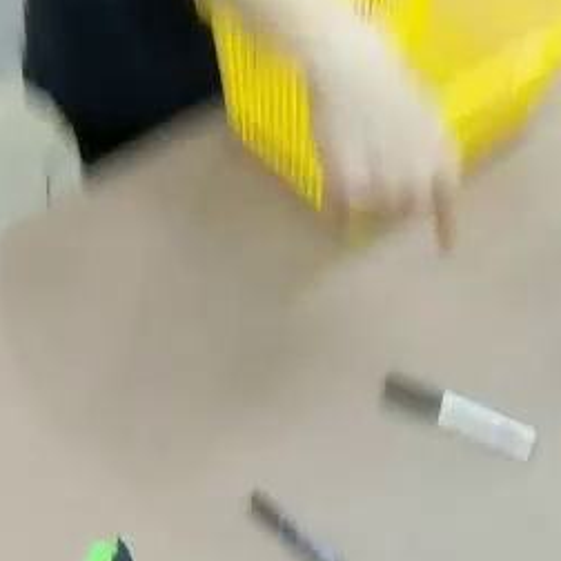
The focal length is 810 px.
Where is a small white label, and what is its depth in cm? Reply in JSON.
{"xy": [470, 417], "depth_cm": 66.0}
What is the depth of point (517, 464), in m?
0.65
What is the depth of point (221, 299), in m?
0.69
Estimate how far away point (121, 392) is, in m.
0.64
